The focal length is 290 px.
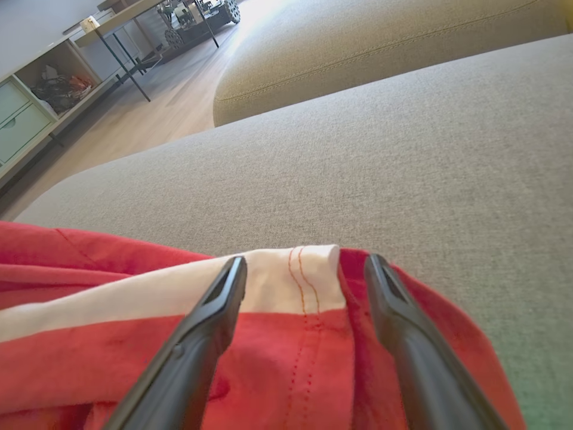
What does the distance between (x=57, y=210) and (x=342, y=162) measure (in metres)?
0.387

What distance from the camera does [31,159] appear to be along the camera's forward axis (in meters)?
2.025

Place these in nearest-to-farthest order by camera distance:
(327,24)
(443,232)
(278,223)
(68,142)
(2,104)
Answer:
(443,232)
(278,223)
(327,24)
(2,104)
(68,142)

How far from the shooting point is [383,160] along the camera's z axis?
0.615ft

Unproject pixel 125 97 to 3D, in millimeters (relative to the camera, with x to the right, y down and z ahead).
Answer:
(-1182, -869, 2213)

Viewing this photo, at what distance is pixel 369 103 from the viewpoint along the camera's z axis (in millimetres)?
243

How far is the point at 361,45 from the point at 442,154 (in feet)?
1.051

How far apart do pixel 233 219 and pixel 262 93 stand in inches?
13.06

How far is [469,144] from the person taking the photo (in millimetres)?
167

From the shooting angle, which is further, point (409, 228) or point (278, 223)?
point (278, 223)

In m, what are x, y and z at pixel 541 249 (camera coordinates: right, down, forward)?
(0.104, 0.014, 0.115)

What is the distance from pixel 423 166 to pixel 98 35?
80.81 inches

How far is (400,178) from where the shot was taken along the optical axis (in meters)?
0.172

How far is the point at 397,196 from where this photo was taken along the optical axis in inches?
6.44

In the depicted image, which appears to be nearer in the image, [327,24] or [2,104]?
[327,24]

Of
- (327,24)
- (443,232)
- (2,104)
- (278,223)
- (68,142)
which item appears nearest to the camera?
(443,232)

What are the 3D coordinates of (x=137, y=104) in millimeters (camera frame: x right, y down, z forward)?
(-951, -706, 1926)

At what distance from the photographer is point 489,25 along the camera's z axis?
1.180 feet

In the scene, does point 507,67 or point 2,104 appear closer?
point 507,67

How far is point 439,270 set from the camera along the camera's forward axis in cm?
12.7

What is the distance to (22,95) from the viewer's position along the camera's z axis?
5.497 ft

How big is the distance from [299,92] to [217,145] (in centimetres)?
21.1
